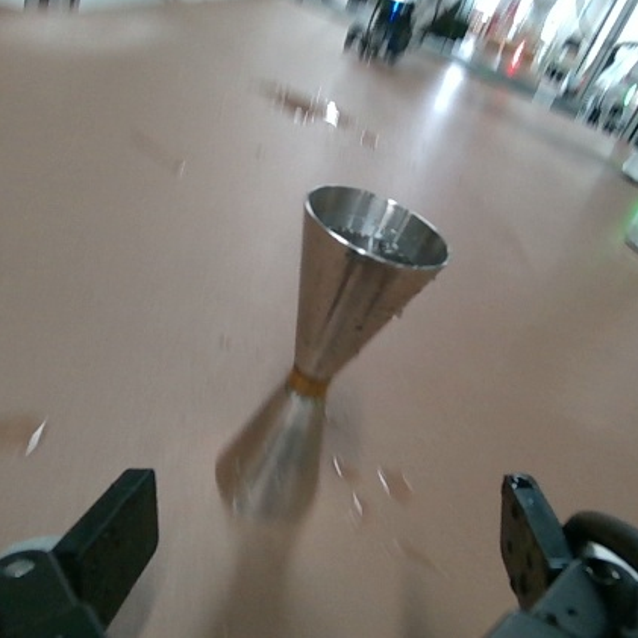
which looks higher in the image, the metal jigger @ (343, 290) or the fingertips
the metal jigger @ (343, 290)
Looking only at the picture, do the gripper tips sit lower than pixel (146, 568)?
no
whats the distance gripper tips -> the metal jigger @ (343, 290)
about 7 cm
